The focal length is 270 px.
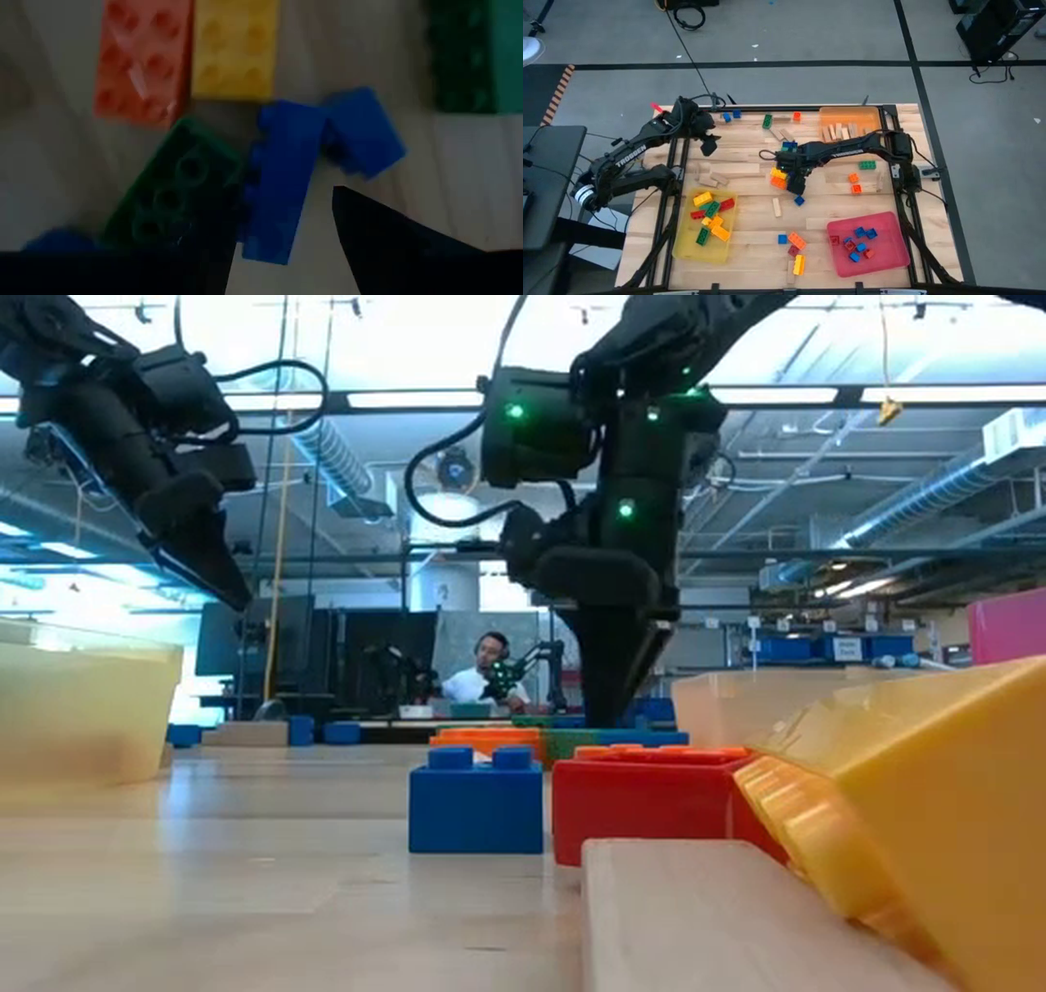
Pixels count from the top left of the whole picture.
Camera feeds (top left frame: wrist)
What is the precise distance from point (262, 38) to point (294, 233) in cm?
7.8

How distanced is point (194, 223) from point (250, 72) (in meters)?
0.06

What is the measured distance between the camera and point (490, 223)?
150 millimetres

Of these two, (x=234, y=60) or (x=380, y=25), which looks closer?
(x=234, y=60)

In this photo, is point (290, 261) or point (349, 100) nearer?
point (349, 100)

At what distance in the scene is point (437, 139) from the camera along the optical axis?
0.14m

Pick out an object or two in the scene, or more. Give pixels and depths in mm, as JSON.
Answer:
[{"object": "blue brick", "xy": [282, 184], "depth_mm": 103}, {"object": "yellow brick", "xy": [233, 45], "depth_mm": 105}, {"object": "green brick", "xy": [176, 192], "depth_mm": 111}, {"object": "orange brick", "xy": [143, 61], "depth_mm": 103}]

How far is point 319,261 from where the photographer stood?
14.5 cm

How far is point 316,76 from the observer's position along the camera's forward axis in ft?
0.42

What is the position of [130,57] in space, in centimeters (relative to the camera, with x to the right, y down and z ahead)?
(-5.2, -3.5, 10.2)

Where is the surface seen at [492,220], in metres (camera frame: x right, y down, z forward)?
(0.130, 0.041, 0.149)

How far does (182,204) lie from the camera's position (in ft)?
0.37

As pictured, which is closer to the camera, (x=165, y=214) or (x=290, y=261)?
(x=165, y=214)

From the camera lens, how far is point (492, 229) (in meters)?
0.15

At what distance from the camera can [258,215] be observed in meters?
0.10

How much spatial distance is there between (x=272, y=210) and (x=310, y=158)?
2.5cm

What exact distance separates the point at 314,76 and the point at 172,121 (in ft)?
0.23

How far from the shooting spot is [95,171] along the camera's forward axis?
0.13 meters
